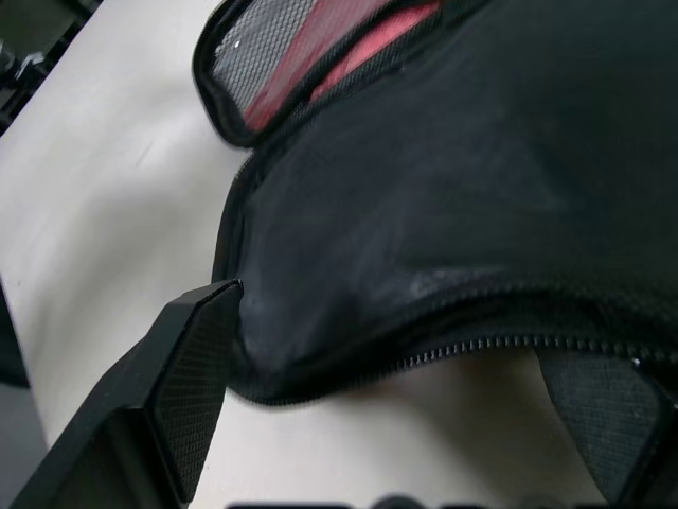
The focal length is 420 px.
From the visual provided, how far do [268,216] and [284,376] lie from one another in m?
0.063

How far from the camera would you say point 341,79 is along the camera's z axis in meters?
0.154

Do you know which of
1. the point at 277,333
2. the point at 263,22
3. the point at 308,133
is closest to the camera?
the point at 277,333

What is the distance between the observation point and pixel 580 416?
77mm

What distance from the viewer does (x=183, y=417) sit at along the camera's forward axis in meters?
0.069

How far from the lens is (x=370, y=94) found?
0.467 feet

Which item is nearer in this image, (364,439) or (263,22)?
(364,439)

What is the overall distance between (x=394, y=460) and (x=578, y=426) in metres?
0.044

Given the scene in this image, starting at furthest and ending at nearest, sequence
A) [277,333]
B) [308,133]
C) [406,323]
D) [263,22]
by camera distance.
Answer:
[263,22]
[308,133]
[277,333]
[406,323]

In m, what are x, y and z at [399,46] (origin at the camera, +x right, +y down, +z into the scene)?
(0.023, -0.071, 0.141)

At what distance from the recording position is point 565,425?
81mm

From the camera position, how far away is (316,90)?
16.5cm

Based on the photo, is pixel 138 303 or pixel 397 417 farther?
pixel 138 303

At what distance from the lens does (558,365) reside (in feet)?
0.266

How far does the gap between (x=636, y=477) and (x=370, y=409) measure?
0.199 ft

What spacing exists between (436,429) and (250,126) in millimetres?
151

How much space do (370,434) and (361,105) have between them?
103mm

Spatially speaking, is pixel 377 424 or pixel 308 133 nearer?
pixel 377 424

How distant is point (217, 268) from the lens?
158 millimetres

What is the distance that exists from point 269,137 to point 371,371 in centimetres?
10.8

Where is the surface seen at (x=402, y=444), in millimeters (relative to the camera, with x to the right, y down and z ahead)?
(17, 48, 104)

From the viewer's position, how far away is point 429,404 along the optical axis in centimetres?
10.4

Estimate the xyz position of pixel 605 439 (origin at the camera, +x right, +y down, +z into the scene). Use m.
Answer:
(0.046, 0.031, 0.070)
